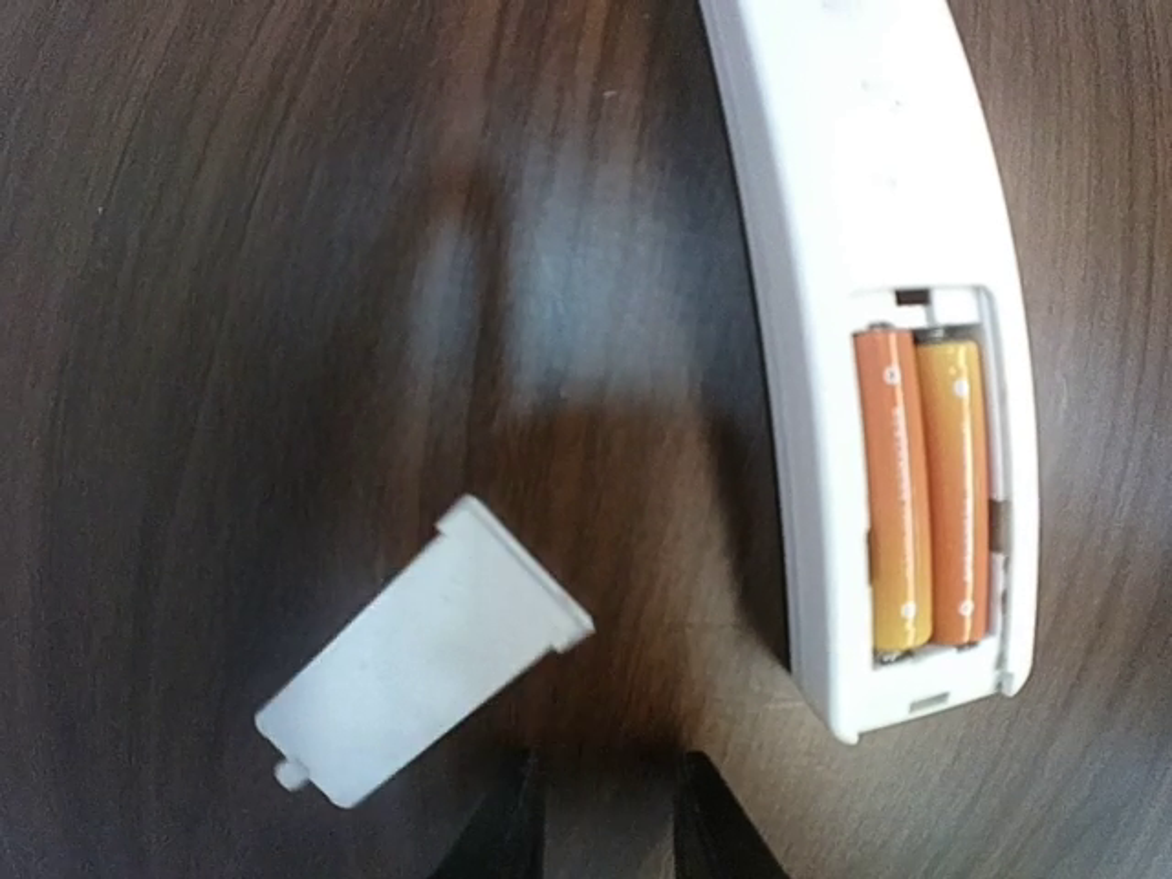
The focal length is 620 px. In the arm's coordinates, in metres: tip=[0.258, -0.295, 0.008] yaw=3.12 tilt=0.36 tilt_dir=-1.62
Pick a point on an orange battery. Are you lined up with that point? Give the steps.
Orange battery: at (885, 352)
Going straight down, the gripper lands at: (608, 767)
Error right in the image ≈ 0.035 m
Error up in the image ≈ 0.068 m
Image right, in the arm's axes = (cos(yaw), sin(yaw)) = (cos(3.12), sin(3.12)) = (-1.000, 0.022)
Image up, in the arm's axes = (-sin(yaw), cos(yaw)) = (-0.022, -1.000)
Move = error right * image right + error up * image up = 0.035 * (-1.000, 0.022) + 0.068 * (-0.022, -1.000) = (-0.036, -0.067) m
Target = tip + move = (0.258, -0.295) + (-0.036, -0.067) = (0.222, -0.362) m
Length of the move = sqrt((-0.036)^2 + (-0.067)^2) = 0.076 m
Lined up (within 0.02 m)? 0.076 >= 0.02, so no
